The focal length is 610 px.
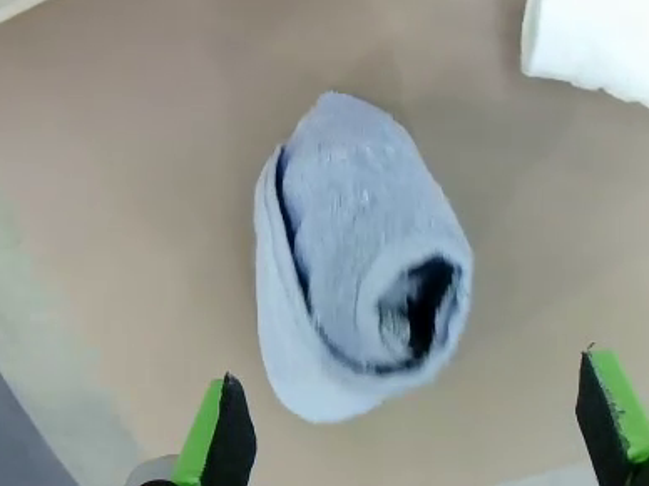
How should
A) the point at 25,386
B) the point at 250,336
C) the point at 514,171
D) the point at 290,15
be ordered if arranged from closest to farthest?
the point at 290,15 → the point at 514,171 → the point at 250,336 → the point at 25,386

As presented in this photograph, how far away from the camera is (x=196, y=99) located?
0.30 m

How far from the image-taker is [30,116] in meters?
0.31

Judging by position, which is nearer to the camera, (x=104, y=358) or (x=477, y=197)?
(x=477, y=197)

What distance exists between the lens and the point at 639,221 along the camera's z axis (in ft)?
1.05

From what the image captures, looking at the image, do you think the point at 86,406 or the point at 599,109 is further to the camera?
the point at 86,406

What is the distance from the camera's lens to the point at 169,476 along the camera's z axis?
0.352ft

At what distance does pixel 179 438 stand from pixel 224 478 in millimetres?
322

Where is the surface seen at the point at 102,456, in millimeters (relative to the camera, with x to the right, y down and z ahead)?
(-688, 668, 1717)

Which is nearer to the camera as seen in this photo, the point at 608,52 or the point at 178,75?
the point at 608,52

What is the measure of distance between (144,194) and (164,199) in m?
0.01

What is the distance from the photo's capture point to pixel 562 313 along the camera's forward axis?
1.146 ft

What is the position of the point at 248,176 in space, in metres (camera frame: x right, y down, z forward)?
(-0.041, -0.036, 0.324)

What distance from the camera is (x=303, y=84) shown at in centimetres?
29.9

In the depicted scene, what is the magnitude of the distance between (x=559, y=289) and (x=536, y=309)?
0.02 metres

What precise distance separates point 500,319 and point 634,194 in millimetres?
109

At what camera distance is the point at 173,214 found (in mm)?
336

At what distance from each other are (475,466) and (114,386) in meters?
0.26

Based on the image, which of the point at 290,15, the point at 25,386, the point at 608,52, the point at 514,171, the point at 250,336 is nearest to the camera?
the point at 608,52

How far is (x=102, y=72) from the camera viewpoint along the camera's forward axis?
0.988 feet

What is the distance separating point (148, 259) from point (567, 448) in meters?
0.32

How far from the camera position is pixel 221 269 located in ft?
1.15

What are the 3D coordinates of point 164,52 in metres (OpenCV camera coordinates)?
(-0.083, -0.098, 0.295)
